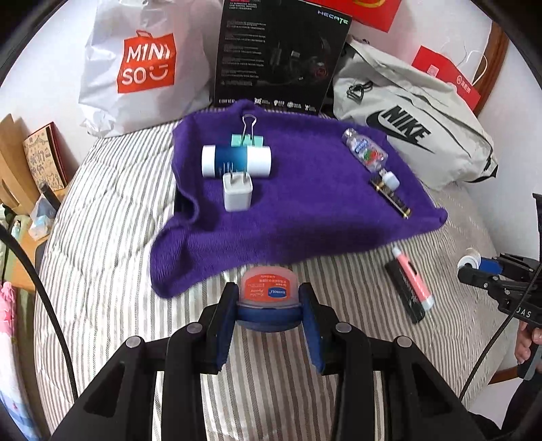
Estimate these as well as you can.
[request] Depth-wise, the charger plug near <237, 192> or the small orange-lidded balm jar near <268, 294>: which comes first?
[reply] The small orange-lidded balm jar
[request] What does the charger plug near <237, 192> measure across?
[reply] 27 mm
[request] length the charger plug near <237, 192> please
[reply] 39 mm
